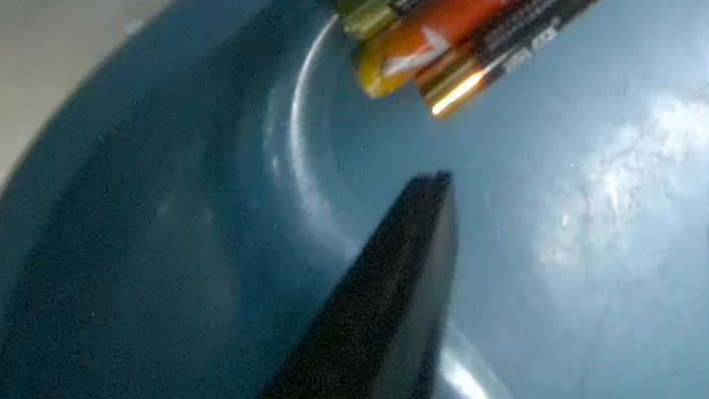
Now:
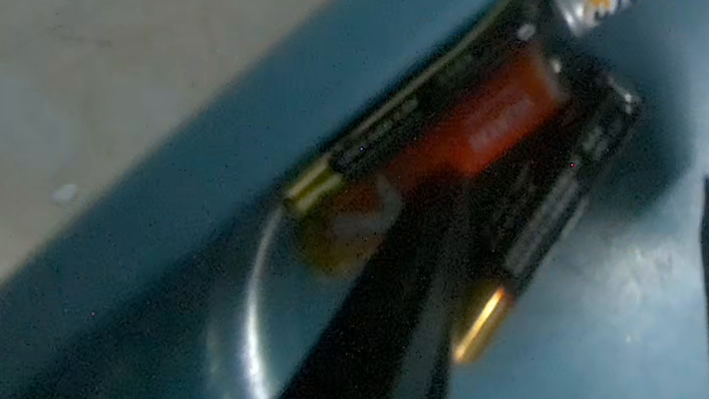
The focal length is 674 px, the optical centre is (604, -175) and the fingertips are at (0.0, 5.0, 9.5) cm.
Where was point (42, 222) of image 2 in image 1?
[110, 47]
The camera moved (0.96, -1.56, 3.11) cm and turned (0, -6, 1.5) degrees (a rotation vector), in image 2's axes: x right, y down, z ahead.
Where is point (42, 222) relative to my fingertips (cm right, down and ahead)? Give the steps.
Match in image 1: (110, 47)
Lens distortion: small
With the camera's turn undone = (110, 47) rotated by (0, 6, -1.5) degrees = (217, 43)
Parallax in y = 43 − 222 = -179 px
Pixels from centre = 43 − (-175) = 218 px
Depth = (focal length × move down − pixels from centre × move ahead) / parallax = (674 × (-1.56) − 218 × 3.11) / (-179) = (-1051.44 − 677.98) / (-179) = -1729.42 / (-179) = 9.7 cm
Right of the camera ≈ -8.1 cm
Down from the camera ≈ 5.3 cm
From the fingertips = (right, down, depth) − fingertips = (-8.1, 5.3, 9.7) − (0.0, 5.0, 9.5) = (-8.1, 0.3, 0.2) cm
Between the fingers? no
